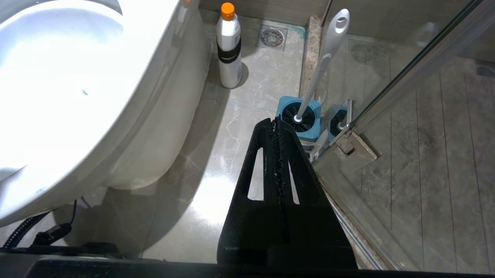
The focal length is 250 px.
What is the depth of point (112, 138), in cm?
34.6
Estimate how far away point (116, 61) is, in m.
0.33
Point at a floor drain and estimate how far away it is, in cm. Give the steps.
Pixel: (272, 34)
Opposite edges: (258, 34), (285, 40)
Apparent size = sqrt((285 - 258)^2 + (40 - 34)^2) = 28 px
True size: about 9.9 cm
Distance = focal length * true size / apparent size = 250 * 9.9 / 28 = 88.4 cm
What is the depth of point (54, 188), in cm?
30.1
